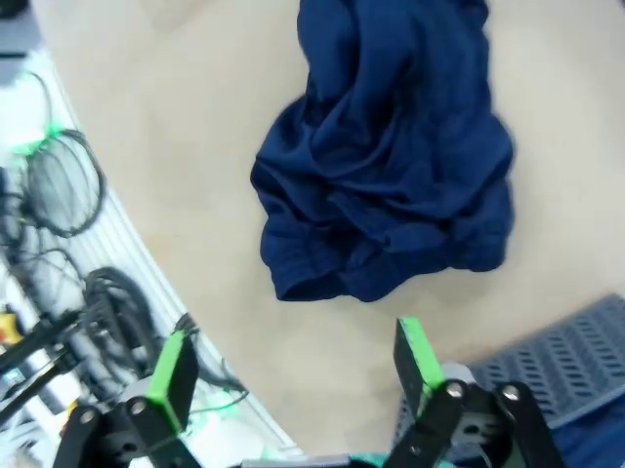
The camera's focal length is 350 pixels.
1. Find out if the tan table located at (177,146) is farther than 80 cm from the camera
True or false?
False
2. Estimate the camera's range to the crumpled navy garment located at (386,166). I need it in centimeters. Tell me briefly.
The crumpled navy garment located at (386,166) sits about 25.8 cm away.
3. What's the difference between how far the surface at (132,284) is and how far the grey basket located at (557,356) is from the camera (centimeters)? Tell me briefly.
Close to 34.8 cm.
